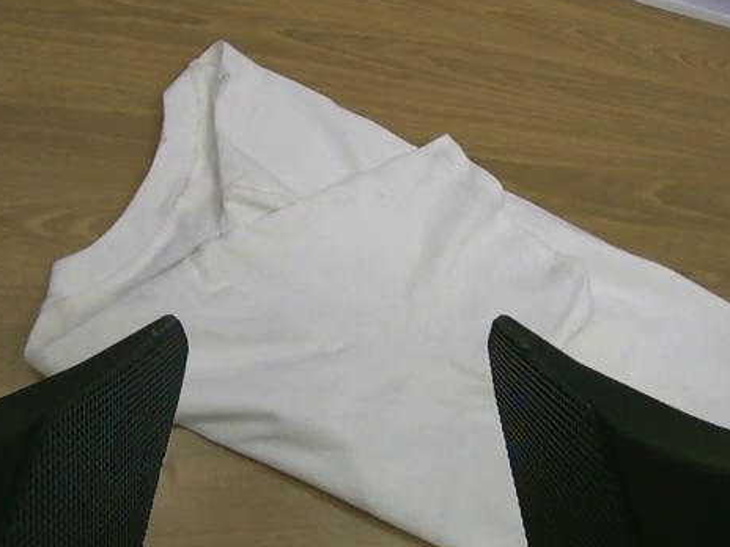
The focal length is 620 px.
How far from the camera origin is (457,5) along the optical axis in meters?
0.52

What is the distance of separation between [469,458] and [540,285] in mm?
127

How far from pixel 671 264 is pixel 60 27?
46.9 centimetres

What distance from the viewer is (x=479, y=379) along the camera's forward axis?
0.38 m

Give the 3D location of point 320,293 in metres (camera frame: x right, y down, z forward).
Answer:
(-0.026, 0.011, 0.359)

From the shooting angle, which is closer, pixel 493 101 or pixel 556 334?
pixel 556 334

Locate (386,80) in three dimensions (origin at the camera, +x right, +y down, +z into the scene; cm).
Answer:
(1.6, -14.4, 45.5)

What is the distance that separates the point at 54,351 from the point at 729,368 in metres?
0.46

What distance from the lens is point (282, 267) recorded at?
0.36m

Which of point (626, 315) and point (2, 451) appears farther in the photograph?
point (626, 315)

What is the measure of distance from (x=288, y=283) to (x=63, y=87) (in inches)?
7.16

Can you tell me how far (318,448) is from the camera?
31.7 cm

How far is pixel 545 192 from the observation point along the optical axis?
0.47 m

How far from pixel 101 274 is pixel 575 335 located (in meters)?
0.30

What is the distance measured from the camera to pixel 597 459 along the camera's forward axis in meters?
0.09

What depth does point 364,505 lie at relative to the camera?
0.32 meters

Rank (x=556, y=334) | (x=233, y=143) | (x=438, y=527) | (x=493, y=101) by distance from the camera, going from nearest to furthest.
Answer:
(x=438, y=527) → (x=233, y=143) → (x=556, y=334) → (x=493, y=101)

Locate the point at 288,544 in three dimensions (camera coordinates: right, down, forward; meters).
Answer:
(-0.038, 0.135, 0.311)

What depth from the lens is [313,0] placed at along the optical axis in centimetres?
46.3

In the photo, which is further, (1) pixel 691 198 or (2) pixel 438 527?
(1) pixel 691 198

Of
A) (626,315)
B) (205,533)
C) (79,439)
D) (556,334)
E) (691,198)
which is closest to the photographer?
(79,439)

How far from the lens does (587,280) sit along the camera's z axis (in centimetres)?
43.1

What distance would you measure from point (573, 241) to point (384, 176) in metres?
0.15
